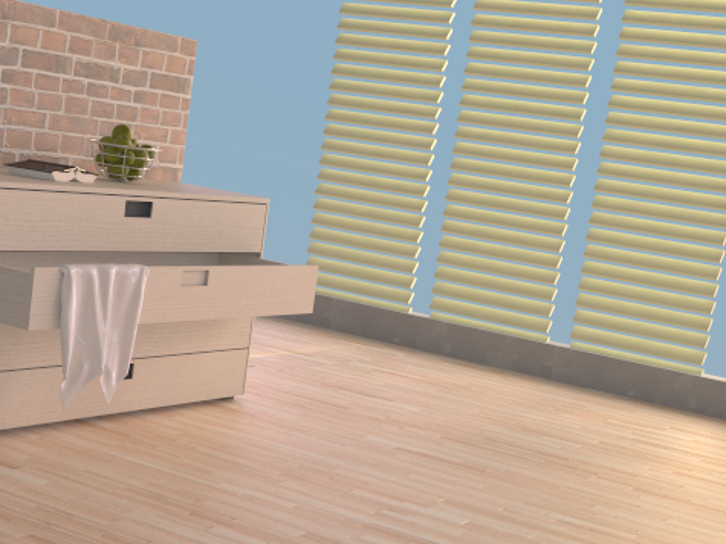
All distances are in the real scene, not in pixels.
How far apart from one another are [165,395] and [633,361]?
2102mm

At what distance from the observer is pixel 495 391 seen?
15.9ft

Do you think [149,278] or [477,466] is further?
[477,466]

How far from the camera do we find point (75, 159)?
3.97 m

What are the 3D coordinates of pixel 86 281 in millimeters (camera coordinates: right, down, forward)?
(-627, 24, 3099)

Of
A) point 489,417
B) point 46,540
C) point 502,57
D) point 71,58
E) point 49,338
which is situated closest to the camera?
point 46,540

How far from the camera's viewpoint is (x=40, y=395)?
3.35 meters

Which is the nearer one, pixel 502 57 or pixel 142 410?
pixel 142 410

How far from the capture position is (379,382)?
4.71m

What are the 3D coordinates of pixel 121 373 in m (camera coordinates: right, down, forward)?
(-0.58, 0.25, 3.27)

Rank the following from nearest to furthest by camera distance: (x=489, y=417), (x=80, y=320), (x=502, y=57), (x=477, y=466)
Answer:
1. (x=80, y=320)
2. (x=477, y=466)
3. (x=489, y=417)
4. (x=502, y=57)

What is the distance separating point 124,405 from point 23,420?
362 mm

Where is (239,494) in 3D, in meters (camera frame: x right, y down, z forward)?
(-0.28, 0.50, 3.04)

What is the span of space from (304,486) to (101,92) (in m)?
1.46

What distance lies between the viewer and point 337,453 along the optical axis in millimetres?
3571

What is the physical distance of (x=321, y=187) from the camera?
591cm

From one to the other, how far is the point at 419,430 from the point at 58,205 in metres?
1.31

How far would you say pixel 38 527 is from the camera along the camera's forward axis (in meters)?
2.61

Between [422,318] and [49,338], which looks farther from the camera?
[422,318]

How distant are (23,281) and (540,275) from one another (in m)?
2.78

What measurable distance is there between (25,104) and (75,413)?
89 centimetres

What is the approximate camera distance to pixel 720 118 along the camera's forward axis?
497 cm

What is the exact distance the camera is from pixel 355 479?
3320 mm
